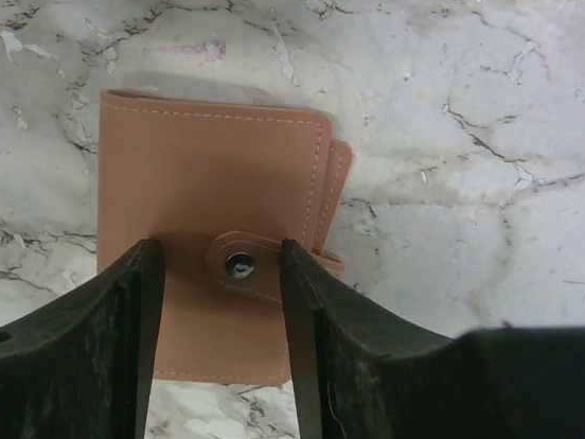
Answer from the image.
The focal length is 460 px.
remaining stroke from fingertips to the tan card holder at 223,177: 15 mm
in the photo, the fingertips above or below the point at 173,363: above
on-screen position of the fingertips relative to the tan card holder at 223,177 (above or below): below
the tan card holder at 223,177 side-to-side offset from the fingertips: 1 mm right
